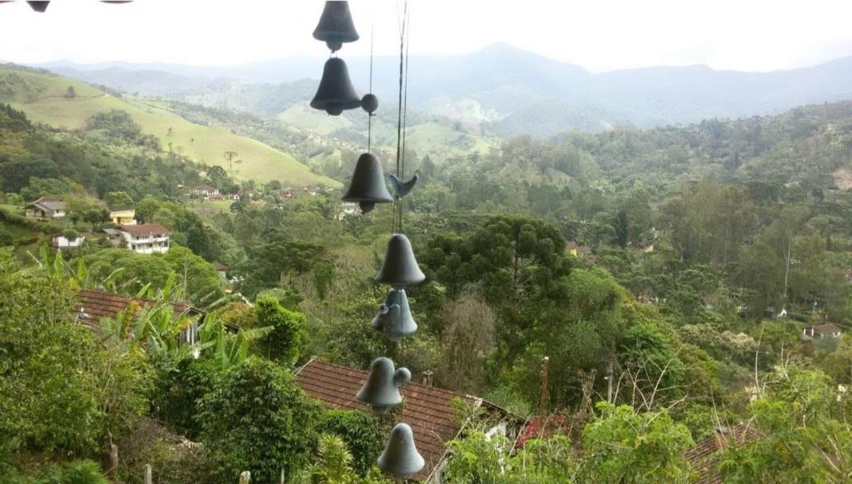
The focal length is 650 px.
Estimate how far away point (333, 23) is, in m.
2.182
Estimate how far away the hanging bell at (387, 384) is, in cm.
242.4
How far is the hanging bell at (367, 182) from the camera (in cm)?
231.2
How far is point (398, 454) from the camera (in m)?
2.525
